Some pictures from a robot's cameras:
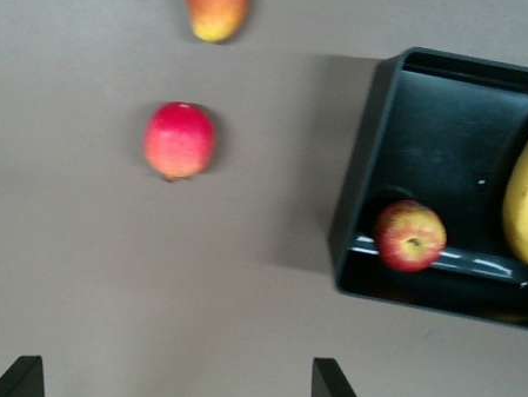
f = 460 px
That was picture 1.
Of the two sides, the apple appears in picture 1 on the right.
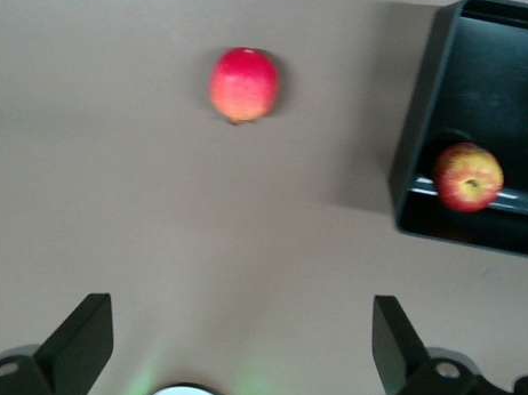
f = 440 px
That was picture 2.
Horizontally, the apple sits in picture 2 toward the right.
